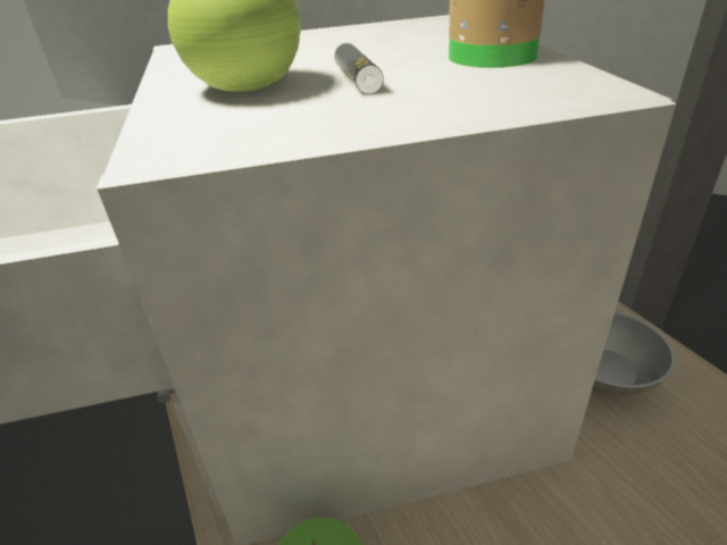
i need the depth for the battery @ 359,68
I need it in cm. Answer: Approx. 31.3 centimeters
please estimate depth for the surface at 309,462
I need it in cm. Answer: Approx. 38.0 centimeters
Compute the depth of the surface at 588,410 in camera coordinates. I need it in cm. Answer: Approx. 50.9 centimeters
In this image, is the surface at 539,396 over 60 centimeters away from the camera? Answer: Nope
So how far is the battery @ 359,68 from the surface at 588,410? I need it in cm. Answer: Approx. 39.3 centimeters
